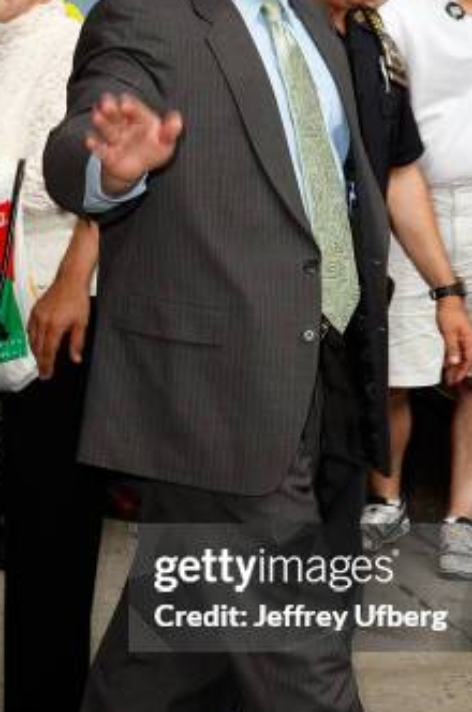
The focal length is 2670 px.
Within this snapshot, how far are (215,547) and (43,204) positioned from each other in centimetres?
145

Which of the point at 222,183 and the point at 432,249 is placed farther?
the point at 432,249

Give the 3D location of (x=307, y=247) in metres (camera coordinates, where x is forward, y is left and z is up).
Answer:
(4.39, -0.12, 0.18)

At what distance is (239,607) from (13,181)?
1491 mm

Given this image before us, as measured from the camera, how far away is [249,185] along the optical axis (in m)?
4.36

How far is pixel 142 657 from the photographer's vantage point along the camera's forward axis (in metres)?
4.50

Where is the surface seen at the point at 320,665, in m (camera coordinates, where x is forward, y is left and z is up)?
(4.35, -0.14, -0.50)

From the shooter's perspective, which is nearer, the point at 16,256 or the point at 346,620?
the point at 346,620

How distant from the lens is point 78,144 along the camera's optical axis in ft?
14.1

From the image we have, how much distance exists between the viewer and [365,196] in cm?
470

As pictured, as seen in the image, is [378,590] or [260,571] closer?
[260,571]

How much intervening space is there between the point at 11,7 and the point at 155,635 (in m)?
1.77

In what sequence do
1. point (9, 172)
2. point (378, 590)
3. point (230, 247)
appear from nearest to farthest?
point (230, 247) < point (9, 172) < point (378, 590)

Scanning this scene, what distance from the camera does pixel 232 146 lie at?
435 centimetres

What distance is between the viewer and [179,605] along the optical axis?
4.48 meters

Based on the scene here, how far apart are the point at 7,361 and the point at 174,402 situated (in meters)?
1.22

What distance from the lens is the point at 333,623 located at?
177 inches

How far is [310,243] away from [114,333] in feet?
1.20

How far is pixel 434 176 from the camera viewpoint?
7.67m

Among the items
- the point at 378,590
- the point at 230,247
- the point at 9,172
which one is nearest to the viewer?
the point at 230,247

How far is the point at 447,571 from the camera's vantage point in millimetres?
7592

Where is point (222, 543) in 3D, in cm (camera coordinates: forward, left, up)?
(444, 2, -31)

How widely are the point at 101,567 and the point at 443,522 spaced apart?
3.39ft
